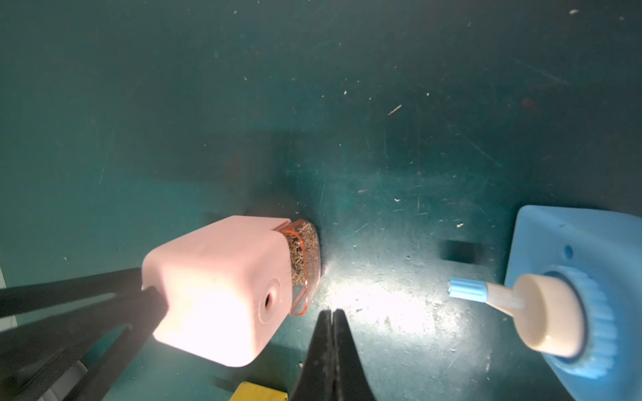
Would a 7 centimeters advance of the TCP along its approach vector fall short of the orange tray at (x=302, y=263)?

no

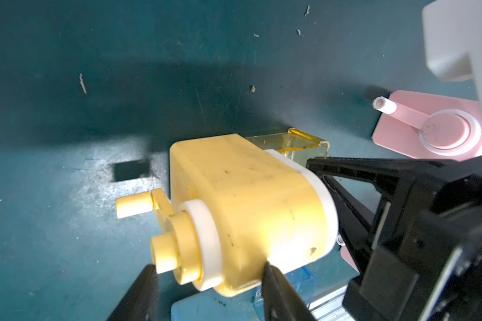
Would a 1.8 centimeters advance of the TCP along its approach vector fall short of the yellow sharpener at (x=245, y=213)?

no

